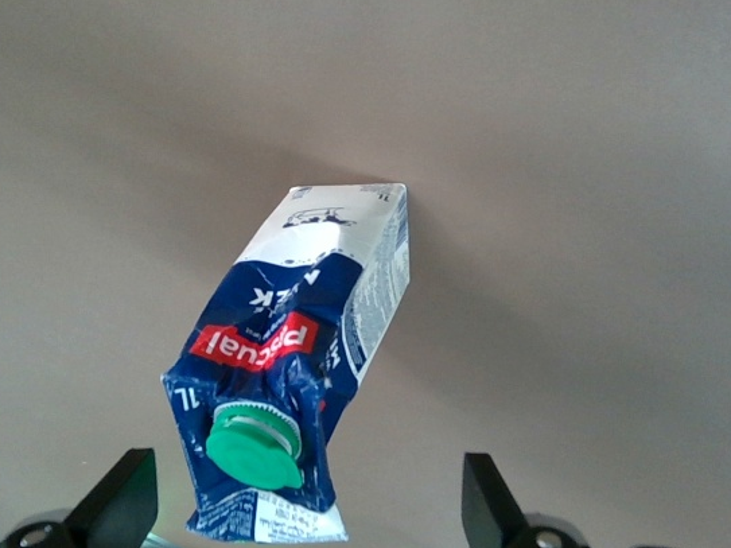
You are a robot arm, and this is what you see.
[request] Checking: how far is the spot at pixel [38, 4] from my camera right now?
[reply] That's 30 centimetres.
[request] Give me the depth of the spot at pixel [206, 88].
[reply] Roughly 31 centimetres from the viewpoint.
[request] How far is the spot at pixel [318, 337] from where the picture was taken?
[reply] Estimated at 18 centimetres.
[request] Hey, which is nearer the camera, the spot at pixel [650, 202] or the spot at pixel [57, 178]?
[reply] That's the spot at pixel [650, 202].
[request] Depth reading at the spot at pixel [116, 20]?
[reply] Depth: 30 centimetres.
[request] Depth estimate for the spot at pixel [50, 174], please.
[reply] Roughly 36 centimetres.
